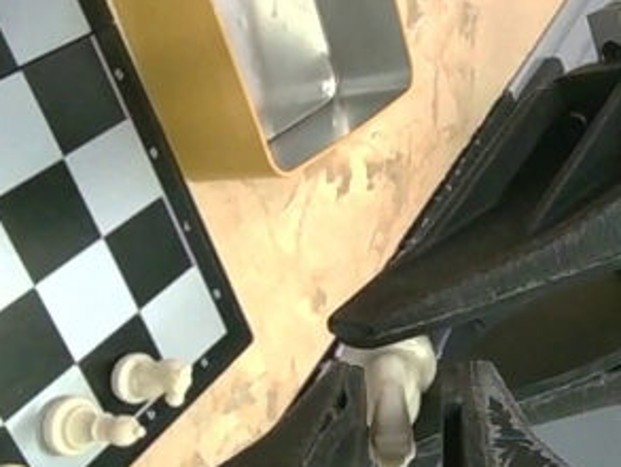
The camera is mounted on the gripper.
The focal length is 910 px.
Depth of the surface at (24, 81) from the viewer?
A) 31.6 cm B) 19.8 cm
A
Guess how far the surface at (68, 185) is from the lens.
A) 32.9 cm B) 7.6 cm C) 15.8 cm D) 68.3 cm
A
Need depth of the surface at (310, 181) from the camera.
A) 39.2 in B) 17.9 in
B
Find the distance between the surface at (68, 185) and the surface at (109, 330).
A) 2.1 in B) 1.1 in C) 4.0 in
A
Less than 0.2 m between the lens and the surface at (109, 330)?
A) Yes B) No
B
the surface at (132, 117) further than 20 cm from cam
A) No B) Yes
B
